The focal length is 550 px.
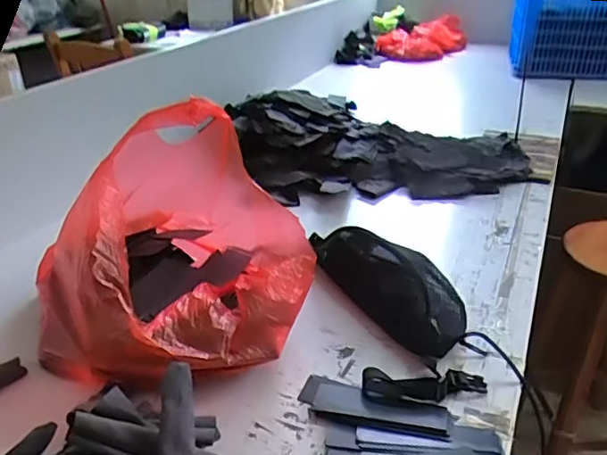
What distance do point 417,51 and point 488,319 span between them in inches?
64.56

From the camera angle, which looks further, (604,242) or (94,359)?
(604,242)

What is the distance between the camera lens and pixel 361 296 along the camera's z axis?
84.9cm

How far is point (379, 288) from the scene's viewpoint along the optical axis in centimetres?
83.4

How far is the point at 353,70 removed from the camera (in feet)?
7.213

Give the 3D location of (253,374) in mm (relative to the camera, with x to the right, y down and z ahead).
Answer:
(-63, 186, 701)

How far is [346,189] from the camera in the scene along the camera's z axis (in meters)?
1.127

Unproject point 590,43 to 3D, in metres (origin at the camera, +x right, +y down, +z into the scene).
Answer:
(1.002, -0.644, 1.930)

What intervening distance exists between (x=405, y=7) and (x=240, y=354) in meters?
1.851

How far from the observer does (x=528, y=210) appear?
3.554 ft

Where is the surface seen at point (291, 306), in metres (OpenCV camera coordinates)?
(-0.015, 0.097, 0.681)

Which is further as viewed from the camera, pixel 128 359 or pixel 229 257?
pixel 229 257

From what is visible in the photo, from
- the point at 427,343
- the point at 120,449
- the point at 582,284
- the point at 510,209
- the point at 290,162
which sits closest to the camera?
the point at 120,449

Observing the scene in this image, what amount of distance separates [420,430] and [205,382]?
10.10 inches

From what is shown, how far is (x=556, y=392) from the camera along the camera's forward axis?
1.632m

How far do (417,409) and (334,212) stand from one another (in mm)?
547

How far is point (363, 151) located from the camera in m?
1.235

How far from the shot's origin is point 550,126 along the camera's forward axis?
5.558ft

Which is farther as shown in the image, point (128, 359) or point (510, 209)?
point (510, 209)

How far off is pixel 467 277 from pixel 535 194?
0.361 m

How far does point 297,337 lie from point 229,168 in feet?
0.907

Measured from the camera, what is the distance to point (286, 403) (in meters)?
0.654

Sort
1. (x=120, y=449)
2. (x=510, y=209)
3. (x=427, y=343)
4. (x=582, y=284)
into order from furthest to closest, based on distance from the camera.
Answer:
(x=582, y=284) > (x=510, y=209) > (x=427, y=343) > (x=120, y=449)
